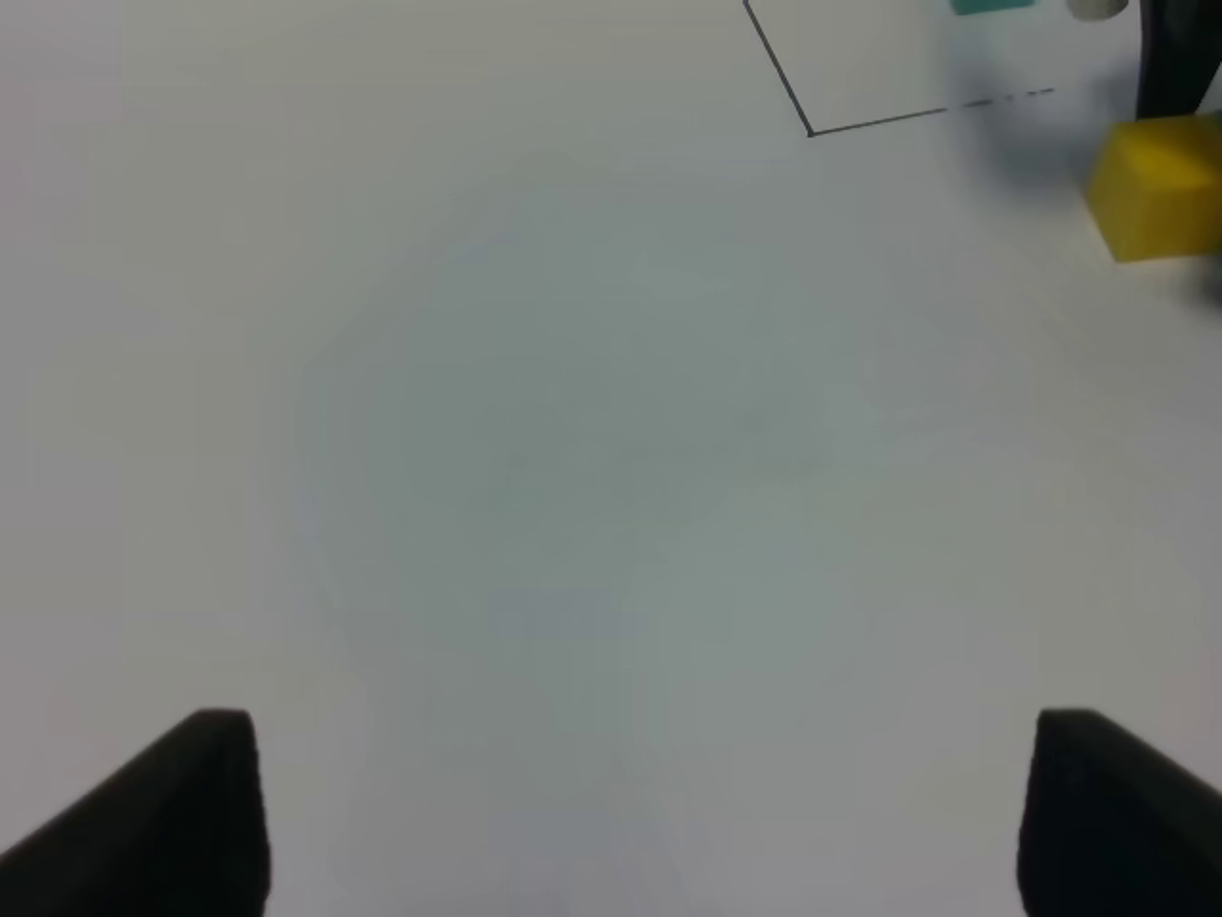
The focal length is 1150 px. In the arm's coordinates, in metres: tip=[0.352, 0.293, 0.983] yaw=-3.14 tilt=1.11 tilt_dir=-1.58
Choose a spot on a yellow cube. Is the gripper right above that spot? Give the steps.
Yellow cube: pixel (1156, 186)
Spot straight below the gripper: below the picture
Gap right in the picture ~ 0.215 m
Gap up in the picture ~ 0.331 m
Picture right, in the arm's axes = (cos(yaw), sin(yaw)) = (cos(-3.14), sin(-3.14)) = (-1.000, -0.002)
Picture up, in the arm's axes = (-sin(yaw), cos(yaw)) = (0.002, -1.000)
Move = gap right * picture right + gap up * picture up = 0.215 * (-1.000, -0.002) + 0.331 * (0.002, -1.000) = (-0.214, -0.331) m
Target = tip + move = (0.352, 0.293) + (-0.214, -0.331) = (0.138, -0.038) m
Distance to move = sqrt((-0.214)**2 + (-0.331)**2) = 0.394 m
Lined up (within 0.02 m)? 0.394 >= 0.02, so no
